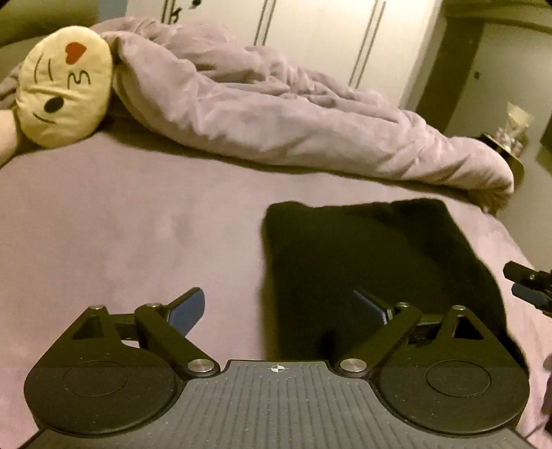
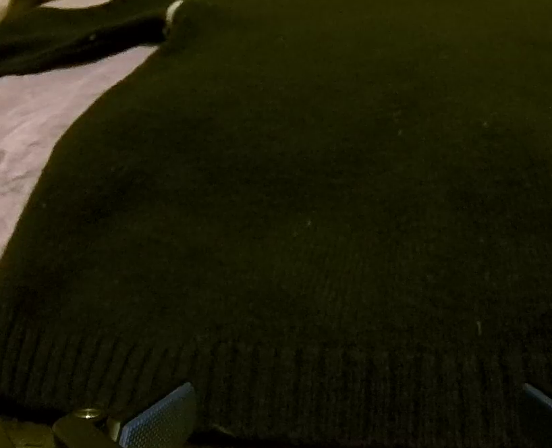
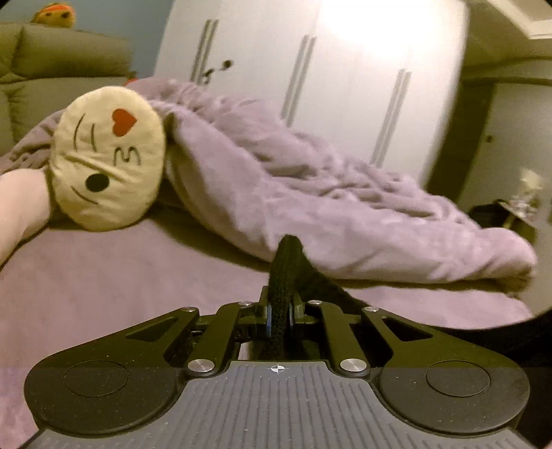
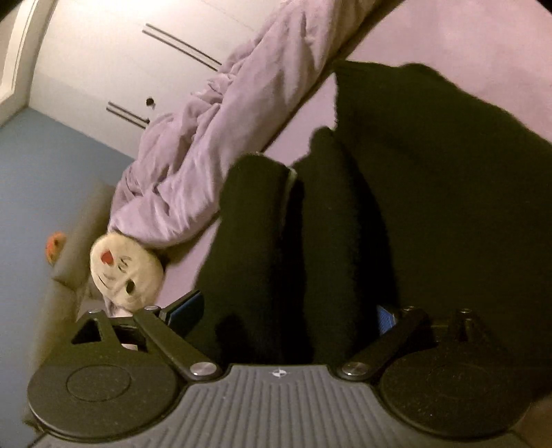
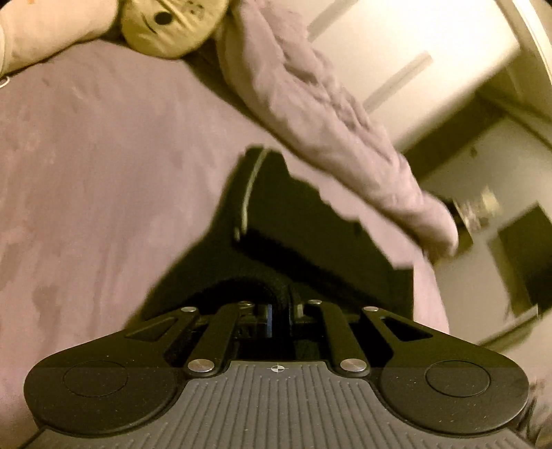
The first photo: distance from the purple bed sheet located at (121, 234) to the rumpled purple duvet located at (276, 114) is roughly 35.5 centimeters
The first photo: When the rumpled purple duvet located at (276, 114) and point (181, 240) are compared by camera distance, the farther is the rumpled purple duvet located at (276, 114).
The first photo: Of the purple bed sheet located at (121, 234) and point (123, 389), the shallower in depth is point (123, 389).
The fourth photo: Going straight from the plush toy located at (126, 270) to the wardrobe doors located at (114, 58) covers 187.1 centimeters.
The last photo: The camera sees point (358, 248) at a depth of 56.1 centimeters.
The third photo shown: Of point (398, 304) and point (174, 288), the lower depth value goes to point (174, 288).
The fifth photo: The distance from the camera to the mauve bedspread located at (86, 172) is 23.9 centimeters.
